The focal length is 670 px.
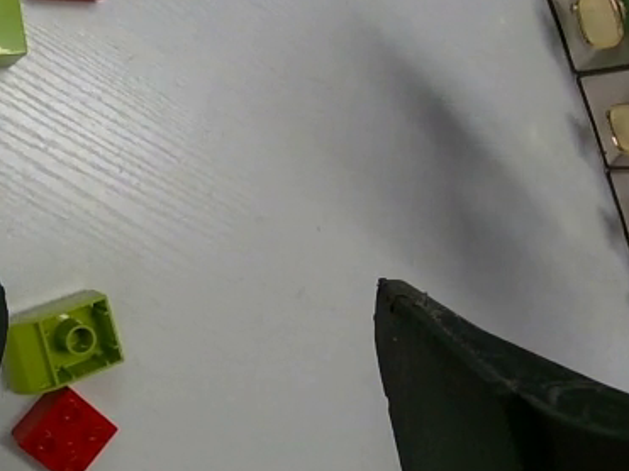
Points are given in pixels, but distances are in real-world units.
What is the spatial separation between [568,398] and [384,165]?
32.2 cm

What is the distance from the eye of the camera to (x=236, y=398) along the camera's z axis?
0.350 meters

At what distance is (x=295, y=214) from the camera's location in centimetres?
36.6

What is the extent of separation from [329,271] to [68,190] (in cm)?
15.6

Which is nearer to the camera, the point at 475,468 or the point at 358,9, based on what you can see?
the point at 475,468

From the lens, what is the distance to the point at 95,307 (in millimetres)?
283

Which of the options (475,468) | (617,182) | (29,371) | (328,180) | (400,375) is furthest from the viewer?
(617,182)

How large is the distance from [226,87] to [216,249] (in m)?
0.083

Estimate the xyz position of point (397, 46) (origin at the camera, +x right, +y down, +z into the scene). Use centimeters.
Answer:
(4.8, -11.2, 40.2)

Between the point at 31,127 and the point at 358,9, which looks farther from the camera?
the point at 358,9

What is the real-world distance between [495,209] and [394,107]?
11.0 cm

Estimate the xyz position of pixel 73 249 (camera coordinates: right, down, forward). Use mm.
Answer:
(-109, 7, 292)

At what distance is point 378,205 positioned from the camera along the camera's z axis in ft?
1.314

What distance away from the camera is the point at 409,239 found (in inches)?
16.41

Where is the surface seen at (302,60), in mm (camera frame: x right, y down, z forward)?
(-7, -95, 362)

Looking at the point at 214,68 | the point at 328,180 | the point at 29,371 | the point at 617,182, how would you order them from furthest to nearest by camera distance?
the point at 617,182 > the point at 328,180 > the point at 214,68 > the point at 29,371

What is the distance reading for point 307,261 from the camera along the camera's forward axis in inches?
14.66

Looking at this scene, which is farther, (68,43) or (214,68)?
(214,68)

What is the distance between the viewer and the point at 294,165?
0.363 m

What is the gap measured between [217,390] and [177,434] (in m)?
0.030

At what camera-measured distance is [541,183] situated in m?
0.489

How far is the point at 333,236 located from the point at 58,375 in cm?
17.0

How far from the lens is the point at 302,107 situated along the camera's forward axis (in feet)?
1.193
